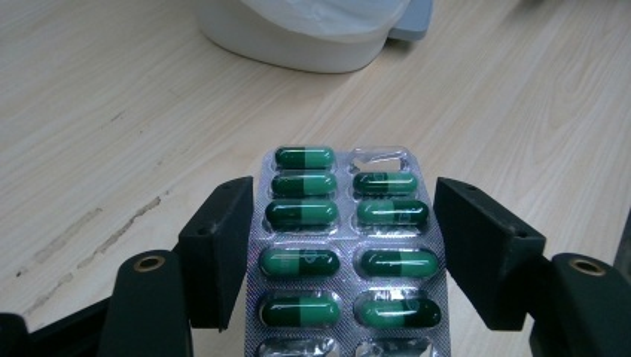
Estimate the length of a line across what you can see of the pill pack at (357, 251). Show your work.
Actual size ~ 4.8 cm
Endpoints: (249, 251), (442, 251)
Size in pixels = 442 - 249 = 193 px
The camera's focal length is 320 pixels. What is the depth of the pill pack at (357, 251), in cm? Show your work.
Distance from the camera = focal length * actual size / size in pixels = 320 * 4.8 / 193 = 8.0 cm
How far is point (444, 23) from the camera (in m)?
0.325
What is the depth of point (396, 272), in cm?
7.5
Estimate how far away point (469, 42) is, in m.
0.312
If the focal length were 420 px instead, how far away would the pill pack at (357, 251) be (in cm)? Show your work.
Distance from the camera = focal length * actual size / size in pixels = 420 * 4.8 / 193 = 10.4 cm
